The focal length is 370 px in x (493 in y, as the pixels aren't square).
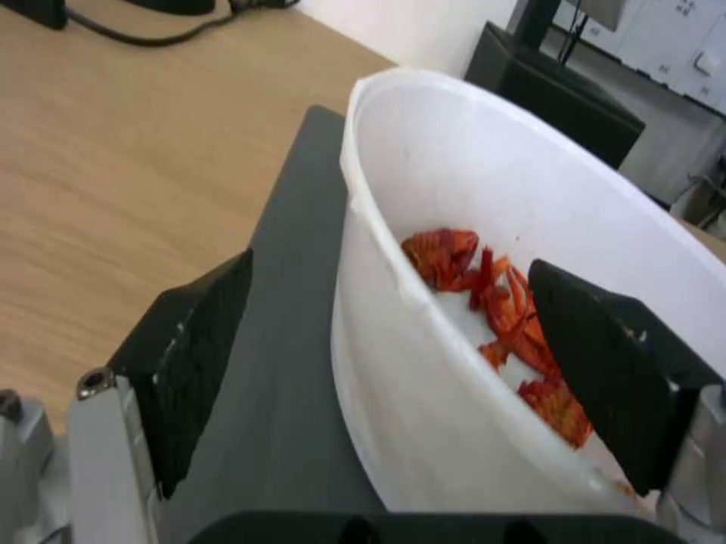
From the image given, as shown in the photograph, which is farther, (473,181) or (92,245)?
(473,181)

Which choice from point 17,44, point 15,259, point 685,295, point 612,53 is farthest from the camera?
point 612,53

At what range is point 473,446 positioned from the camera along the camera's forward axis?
95 millimetres

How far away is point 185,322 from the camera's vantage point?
90mm

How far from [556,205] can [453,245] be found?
0.259ft

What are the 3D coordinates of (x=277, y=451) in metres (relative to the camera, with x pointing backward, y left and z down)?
(-0.163, 0.038, 0.060)

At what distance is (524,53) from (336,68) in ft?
0.771

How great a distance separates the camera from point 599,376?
0.313 ft

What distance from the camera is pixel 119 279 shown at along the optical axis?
18.6 centimetres

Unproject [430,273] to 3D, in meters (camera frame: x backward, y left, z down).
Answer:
(-0.218, -0.040, 0.000)

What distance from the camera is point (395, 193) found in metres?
0.232

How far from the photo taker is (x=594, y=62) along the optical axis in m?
2.491

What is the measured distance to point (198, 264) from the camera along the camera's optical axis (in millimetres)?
209

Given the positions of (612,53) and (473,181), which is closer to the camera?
(473,181)

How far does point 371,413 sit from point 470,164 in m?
0.169

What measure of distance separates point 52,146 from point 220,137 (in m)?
0.105

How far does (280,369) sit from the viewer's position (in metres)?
0.187
